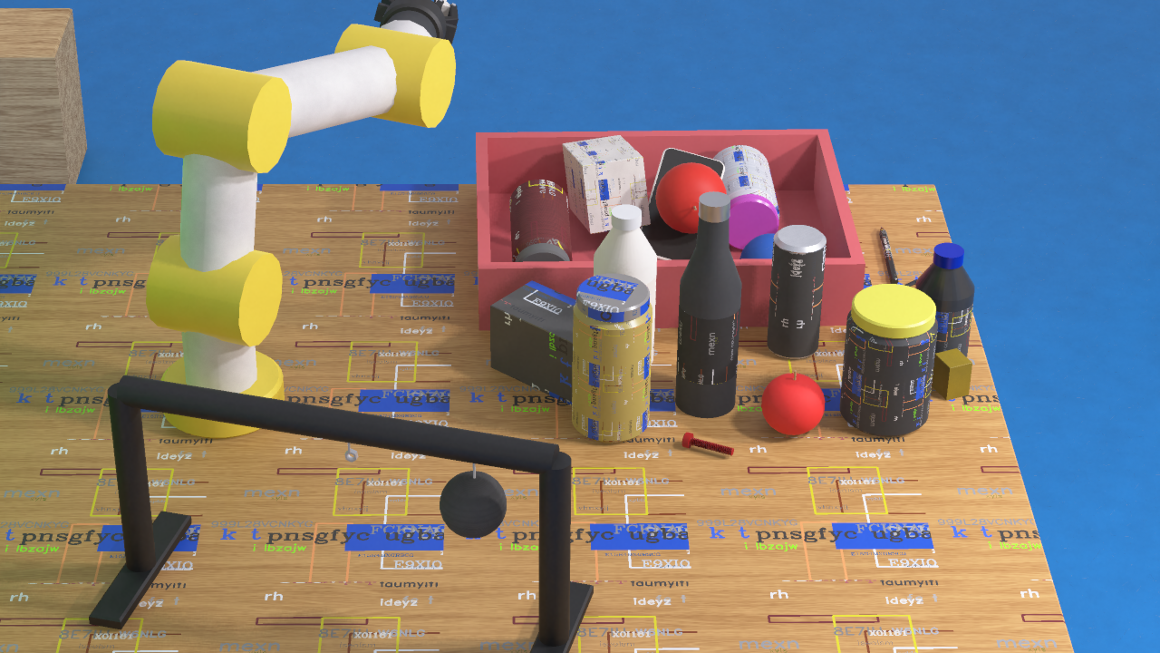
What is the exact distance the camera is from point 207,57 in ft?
15.12

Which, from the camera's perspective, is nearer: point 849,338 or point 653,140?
point 849,338

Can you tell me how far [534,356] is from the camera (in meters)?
2.44

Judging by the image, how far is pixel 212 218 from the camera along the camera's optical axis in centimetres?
229.2

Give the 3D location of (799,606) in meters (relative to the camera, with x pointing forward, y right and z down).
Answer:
(2.169, 0.195, 0.248)

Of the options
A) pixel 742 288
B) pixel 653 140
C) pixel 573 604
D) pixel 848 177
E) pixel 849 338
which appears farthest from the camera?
pixel 848 177

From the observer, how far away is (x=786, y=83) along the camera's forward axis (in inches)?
179.01

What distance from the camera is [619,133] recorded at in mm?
2765

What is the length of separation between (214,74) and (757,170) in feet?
2.27

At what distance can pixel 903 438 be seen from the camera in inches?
94.18

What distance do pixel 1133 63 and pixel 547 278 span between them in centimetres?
242.0

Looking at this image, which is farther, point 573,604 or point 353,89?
point 353,89

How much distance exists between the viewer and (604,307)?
7.540 feet

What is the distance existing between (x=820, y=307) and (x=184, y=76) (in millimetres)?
686

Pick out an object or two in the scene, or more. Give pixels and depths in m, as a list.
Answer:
- box (604, 180): 2.628 m

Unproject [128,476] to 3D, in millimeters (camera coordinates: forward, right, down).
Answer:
(2123, -392, 130)

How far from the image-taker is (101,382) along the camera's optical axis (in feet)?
8.07

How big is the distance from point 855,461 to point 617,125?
2.11 meters
